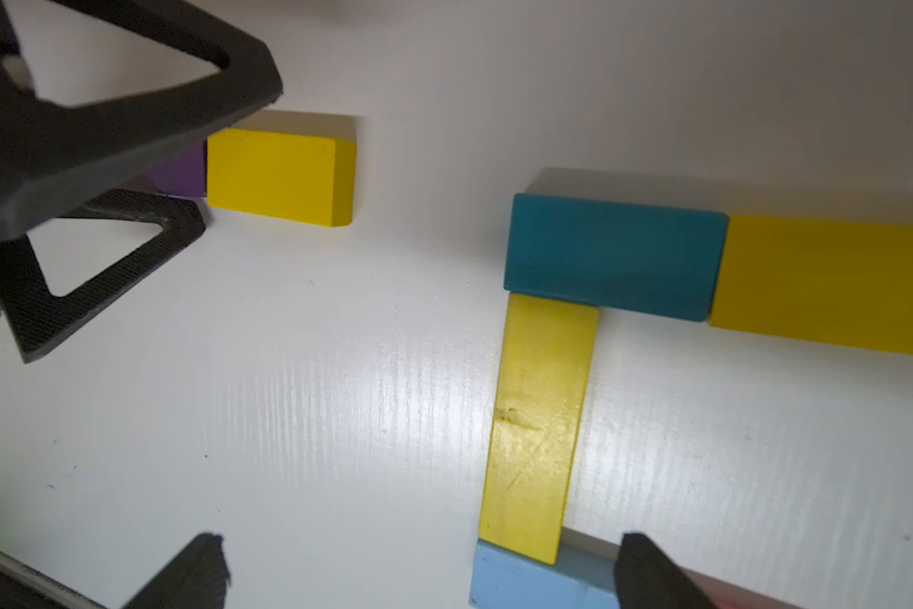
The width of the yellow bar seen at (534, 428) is 0.029 meters.
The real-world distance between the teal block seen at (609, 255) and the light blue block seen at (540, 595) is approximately 0.116 meters.
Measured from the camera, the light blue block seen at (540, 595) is 0.165 meters away.
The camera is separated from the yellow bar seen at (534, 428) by 0.159 meters.
